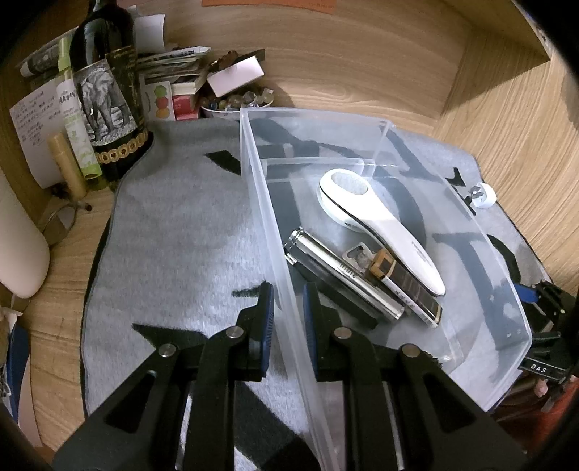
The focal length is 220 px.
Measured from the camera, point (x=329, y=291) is 156 mm away.
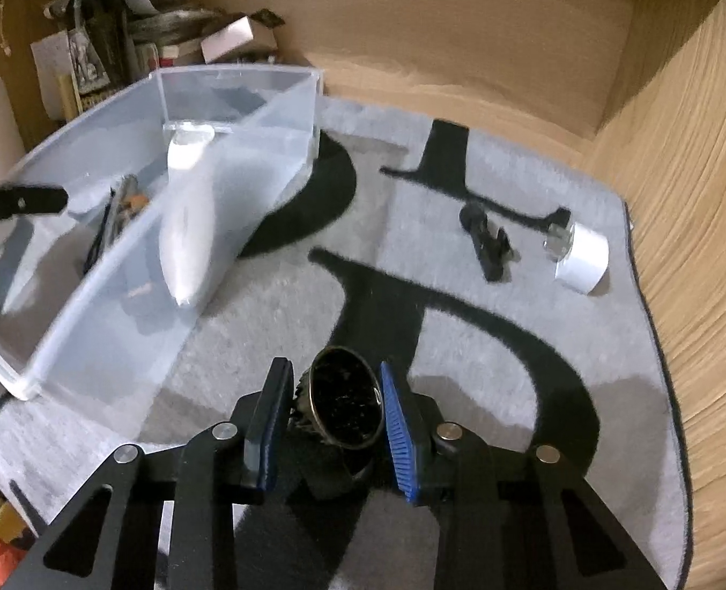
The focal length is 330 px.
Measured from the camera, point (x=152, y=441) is 109 mm away.
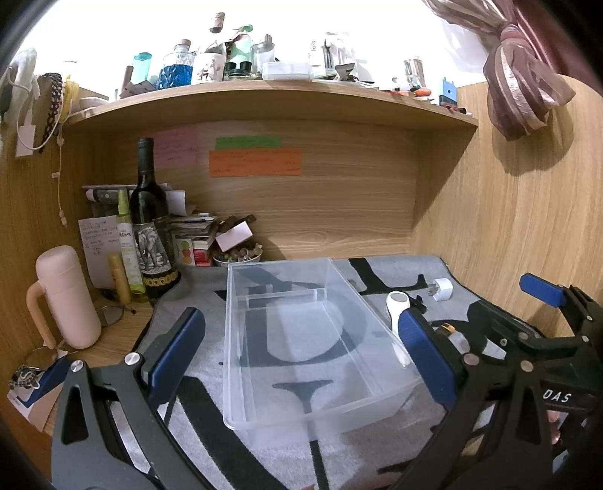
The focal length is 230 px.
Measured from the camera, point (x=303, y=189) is 523 mm away.
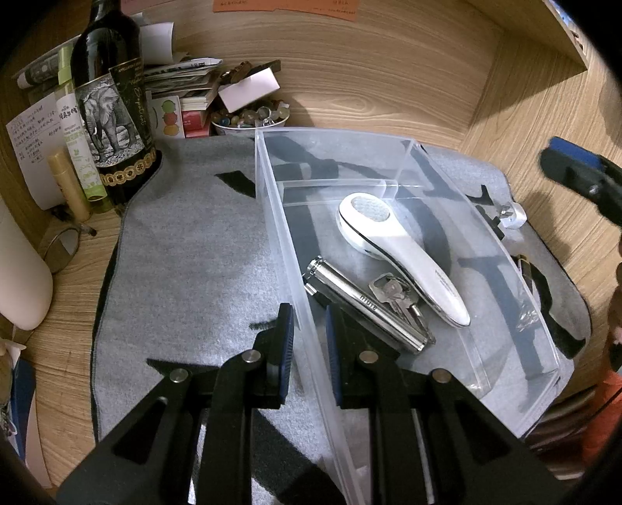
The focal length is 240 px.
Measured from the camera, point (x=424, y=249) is 223 mm away.
